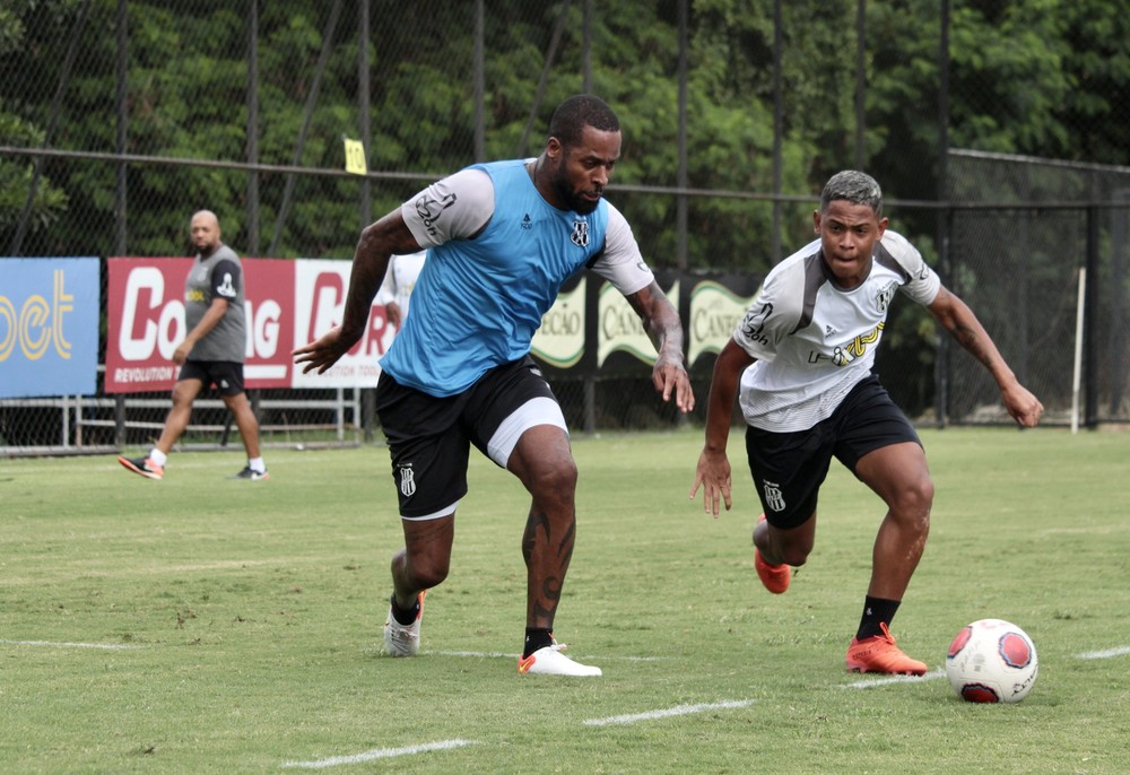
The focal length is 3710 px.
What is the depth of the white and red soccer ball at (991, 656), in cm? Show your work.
Endpoints: (945, 662), (1038, 662)
Physical size ~ 29.7 cm
Size in pixels = 1038 - 945 = 93 px
Depth = focal length * physical size / size in pixels = 3710 * 29.7 / 93 = 1184.8 cm
